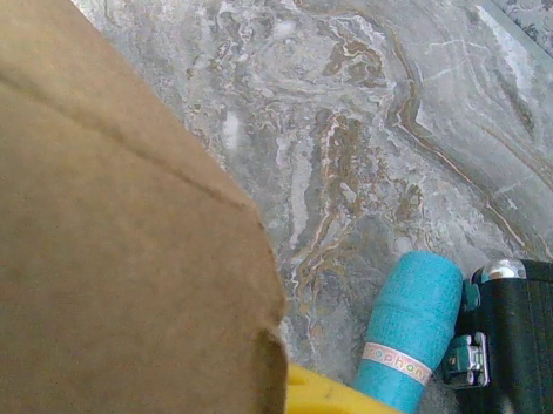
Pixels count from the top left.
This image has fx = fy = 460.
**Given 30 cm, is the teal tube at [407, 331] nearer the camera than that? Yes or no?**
yes

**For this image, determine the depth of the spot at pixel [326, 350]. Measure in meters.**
That's 0.281 m.

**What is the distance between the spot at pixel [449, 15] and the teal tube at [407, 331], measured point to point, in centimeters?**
They're about 29.0 cm apart.

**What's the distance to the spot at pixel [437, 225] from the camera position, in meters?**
Approximately 0.320 m.

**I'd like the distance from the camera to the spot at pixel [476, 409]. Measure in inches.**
9.4 in, roughly.

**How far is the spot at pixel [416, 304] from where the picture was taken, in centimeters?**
Estimated at 25.4 cm.

